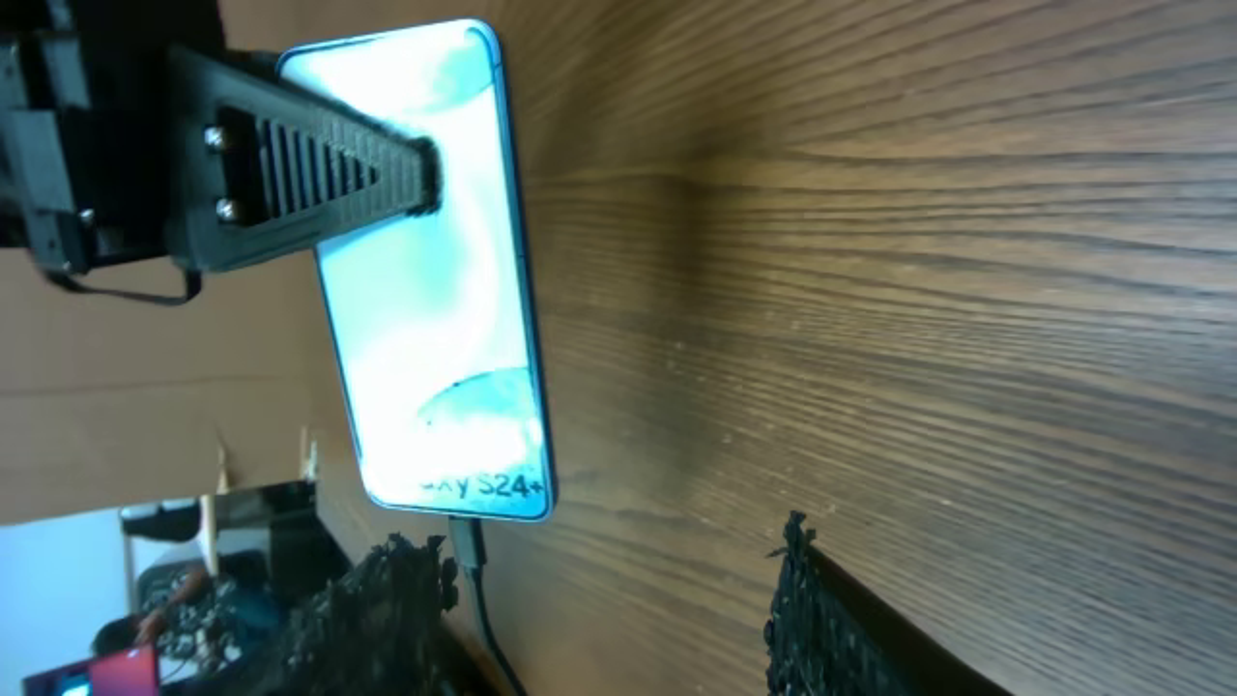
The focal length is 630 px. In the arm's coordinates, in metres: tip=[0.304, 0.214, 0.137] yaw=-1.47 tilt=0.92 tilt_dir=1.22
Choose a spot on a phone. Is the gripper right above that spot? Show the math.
Phone: at (428, 290)
Spot straight below the gripper: (987, 438)
Gap right in the picture ~ -0.118 m
Gap up in the picture ~ 0.043 m
Picture right, in the arm's axes = (cos(yaw), sin(yaw)) = (cos(-1.47), sin(-1.47)) = (0.101, -0.995)
Picture up, in the arm's axes = (-sin(yaw), cos(yaw)) = (0.995, 0.101)
Move = gap right * picture right + gap up * picture up = -0.118 * (0.101, -0.995) + 0.043 * (0.995, 0.101) = (0.031, 0.122) m
Goal = tip + move = (0.304, 0.214) + (0.031, 0.122) = (0.335, 0.336) m
Distance to move = sqrt(0.031**2 + 0.122**2) = 0.126 m
Lined up (within 0.02 m)? 0.126 >= 0.02, so no
